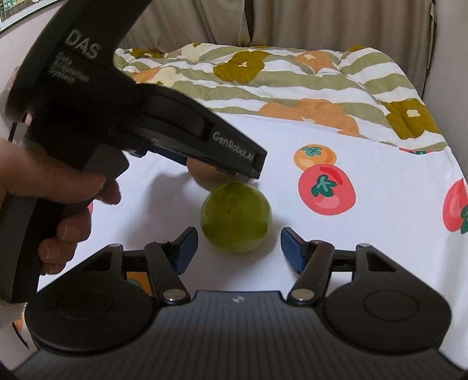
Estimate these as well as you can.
The physical width of the untouched green fruit comes out to 5.0 centimetres.
Of the two, the untouched green fruit and the fruit-print cloth, the farther is the fruit-print cloth.
